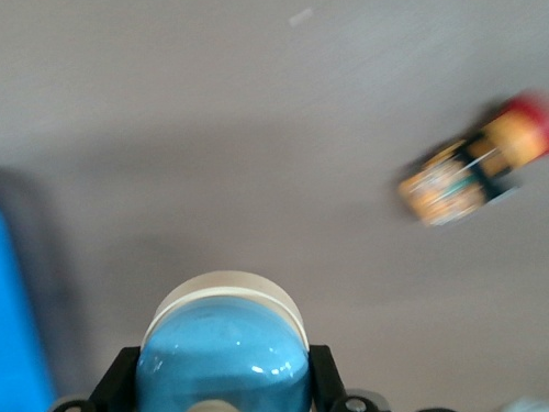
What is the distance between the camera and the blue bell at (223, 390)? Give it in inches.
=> 4.9 in
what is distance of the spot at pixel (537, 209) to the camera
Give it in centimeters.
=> 26.6 cm
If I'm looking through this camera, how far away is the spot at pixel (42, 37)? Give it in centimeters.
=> 24.0 cm
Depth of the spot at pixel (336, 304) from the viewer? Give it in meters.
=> 0.280 m
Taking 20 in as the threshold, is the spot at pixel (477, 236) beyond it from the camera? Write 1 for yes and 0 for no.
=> 0
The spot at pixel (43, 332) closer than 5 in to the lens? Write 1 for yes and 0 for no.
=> 0
